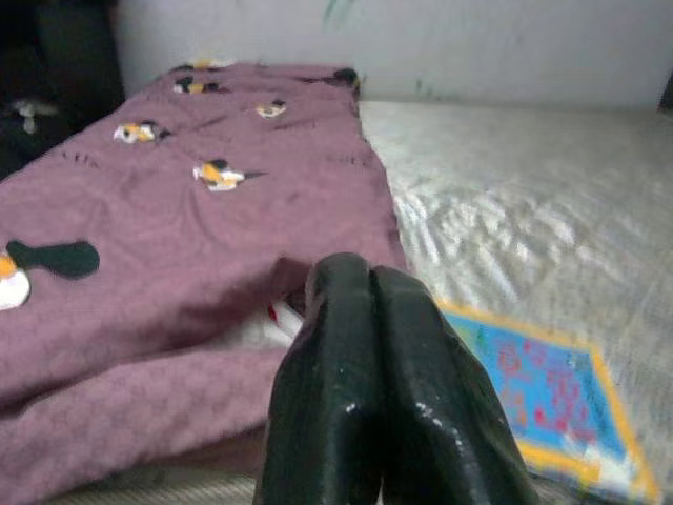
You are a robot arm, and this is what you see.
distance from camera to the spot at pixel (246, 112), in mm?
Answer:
1084 millimeters.
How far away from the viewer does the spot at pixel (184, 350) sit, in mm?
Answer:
323 millimeters.
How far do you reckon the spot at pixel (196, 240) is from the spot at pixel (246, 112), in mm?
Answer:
656 millimeters.
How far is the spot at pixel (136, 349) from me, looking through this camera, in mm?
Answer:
306 millimeters.
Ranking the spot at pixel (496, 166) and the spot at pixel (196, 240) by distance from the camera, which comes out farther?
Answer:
The spot at pixel (496, 166).
